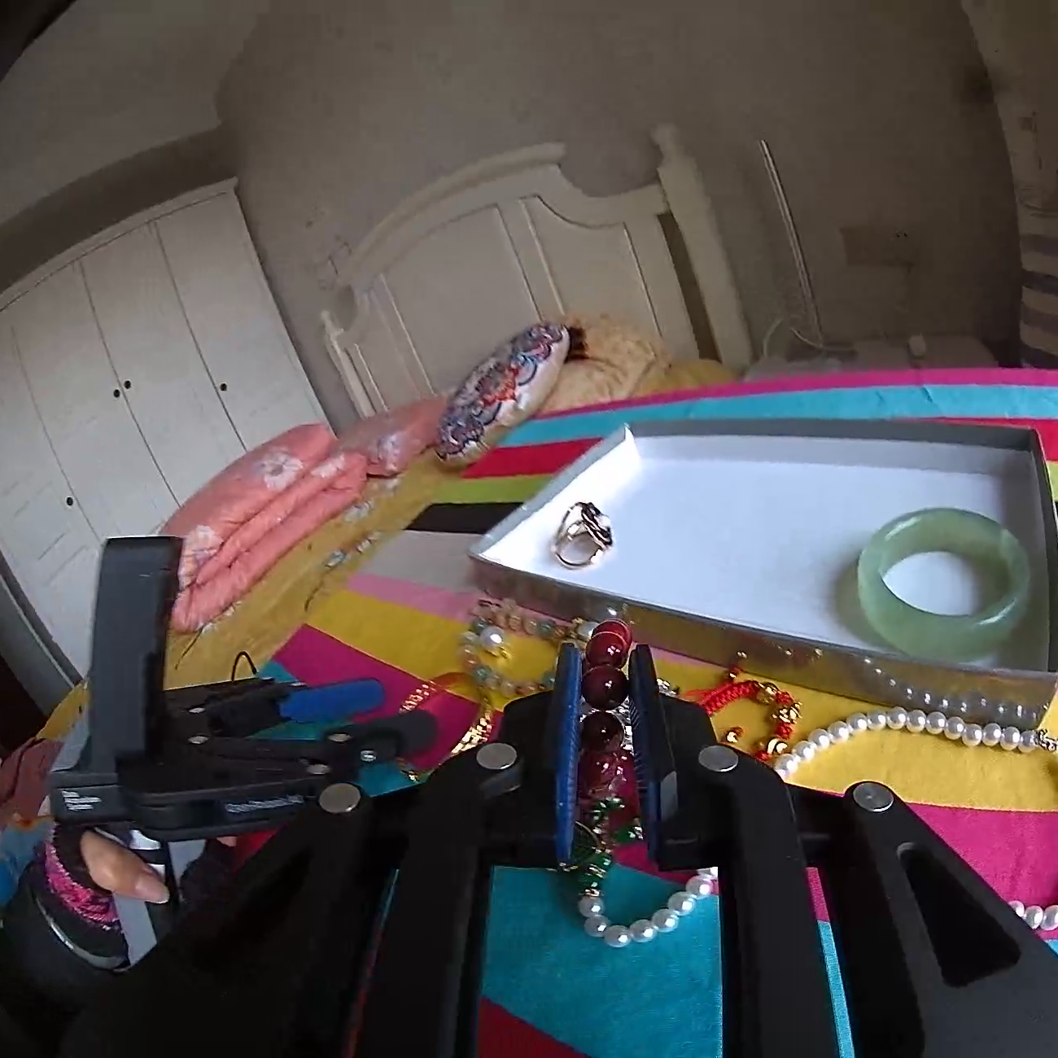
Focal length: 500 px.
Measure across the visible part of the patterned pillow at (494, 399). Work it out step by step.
Physical span ≈ 37.5 cm
Opposite edges: (436, 450), (571, 332)
Span in pixels = √((571 − 436)² + (450 − 332)²) = 179 px
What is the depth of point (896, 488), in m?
0.244
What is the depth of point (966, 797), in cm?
11.0
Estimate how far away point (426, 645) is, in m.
0.285
